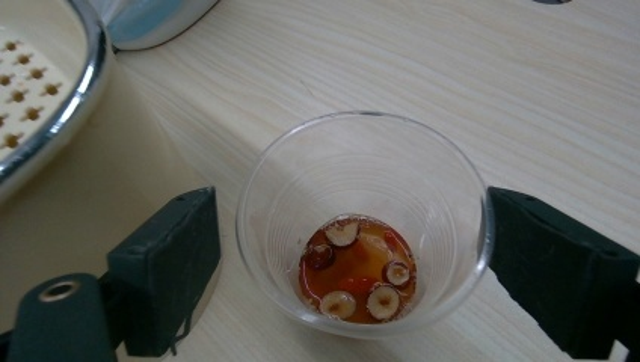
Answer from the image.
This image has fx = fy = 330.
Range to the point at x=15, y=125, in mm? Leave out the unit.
106

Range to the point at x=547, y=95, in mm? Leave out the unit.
228

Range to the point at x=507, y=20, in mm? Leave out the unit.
271

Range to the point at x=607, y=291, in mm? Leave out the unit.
62

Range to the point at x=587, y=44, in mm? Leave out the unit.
250

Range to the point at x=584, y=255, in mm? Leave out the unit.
63

